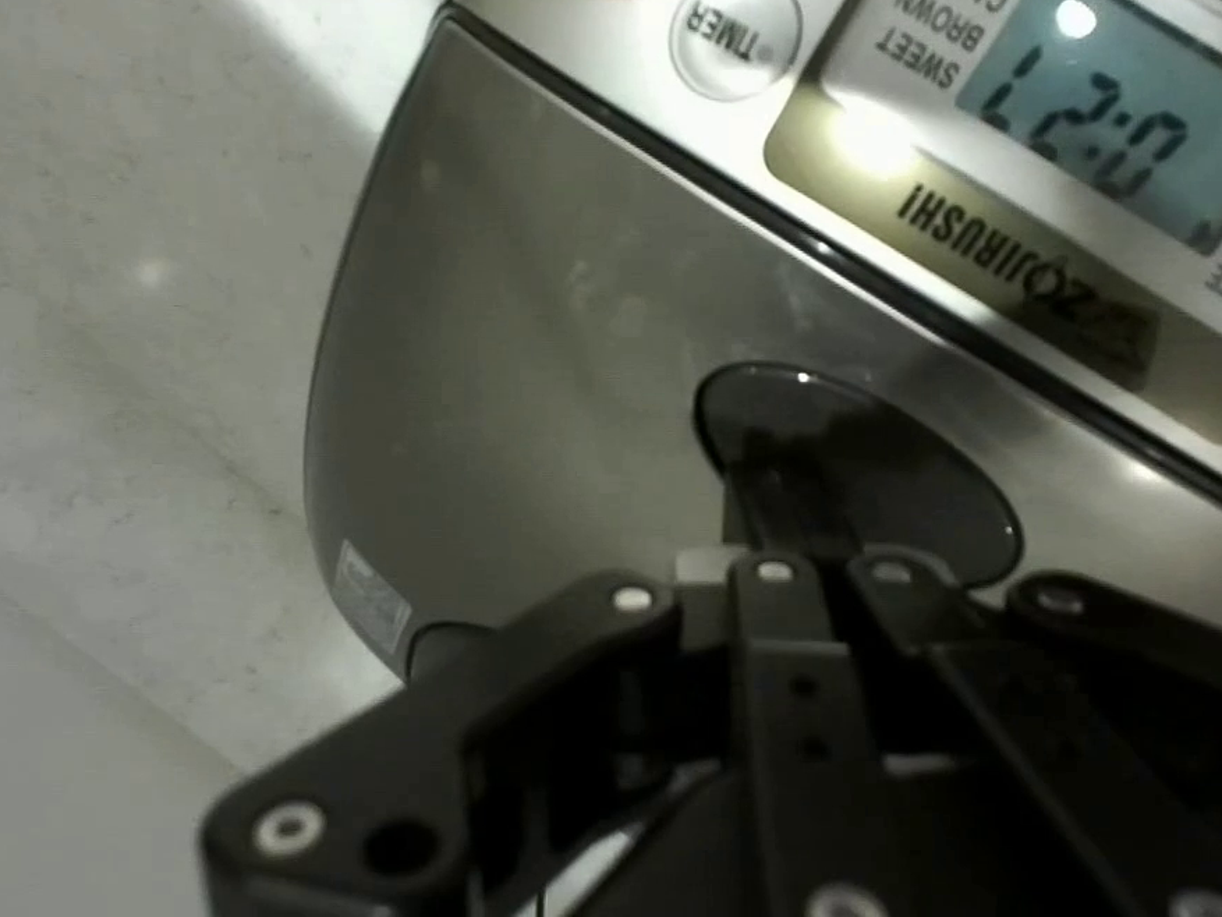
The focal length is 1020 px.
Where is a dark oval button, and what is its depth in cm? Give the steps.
Position in the image: (932, 494)
Edge pixels: (701, 386), (1022, 545)
Apparent size = sqrt((1022 - 701)^2 + (545 - 386)^2) = 358 px
Actual size: about 5.8 cm
Distance = focal length * actual size / apparent size = 1020 * 5.8 / 358 = 16.5 cm
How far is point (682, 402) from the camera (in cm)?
17.5
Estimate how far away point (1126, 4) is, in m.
0.142
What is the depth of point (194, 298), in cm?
59.2
